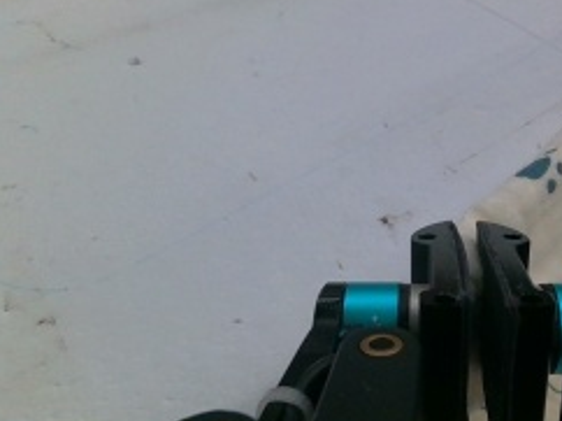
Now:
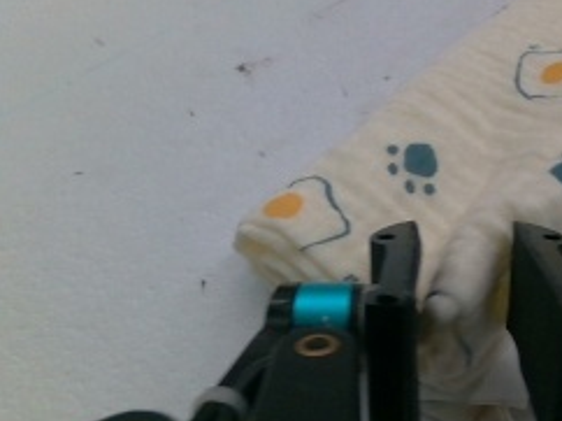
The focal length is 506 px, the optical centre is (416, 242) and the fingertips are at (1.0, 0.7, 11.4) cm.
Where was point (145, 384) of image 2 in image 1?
out of view
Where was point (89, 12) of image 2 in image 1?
[243, 144]
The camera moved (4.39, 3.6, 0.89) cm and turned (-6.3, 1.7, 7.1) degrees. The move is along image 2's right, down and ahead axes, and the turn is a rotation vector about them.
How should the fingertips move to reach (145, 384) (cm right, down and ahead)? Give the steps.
Same point in image 1: out of view, so can't triangulate
Depth ≈ 11.9 cm
Right of the camera = (x − centre x) × depth / focal length = (145 − 416) × 11.9 / 506 = -6.4 cm
Down from the camera = (y − centre y) × depth / focal length = (384 − 242) × 11.9 / 506 = 3.3 cm
Offset = (right, down, depth) − fingertips = (-6.4, 3.3, 11.9) − (1.0, 0.7, 11.4) = (-7.4, 2.6, 0.5) cm
Would closing now pinch that exact spot? no
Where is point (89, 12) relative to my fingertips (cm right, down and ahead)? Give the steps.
Same point in image 1: (243, 144)
Lens distortion: small
Without the rotation = (243, 144) rotated by (6.3, -1.7, -7.1) degrees = (207, 108)
Shift in x = 207 − 89 = 118 px
Pixels from centre = 207 − 416 = -209 px
Depth = (focal length × move right − pixels from centre × move ahead) / shift = (506 × 4.39 − (-209) × 0.89) / 118 = (2221.34 − (-186.01)) / 118 = 2407.35 / 118 = 20.4 cm
Right of the camera ≈ -13.3 cm
Down from the camera ≈ -9.4 cm
Offset = (right, down, depth) − fingertips = (-13.3, -9.4, 20.4) − (1.0, 0.7, 11.4) = (-14.3, -10.1, 9.0) cm
Would closing now pinch that exact spot? no
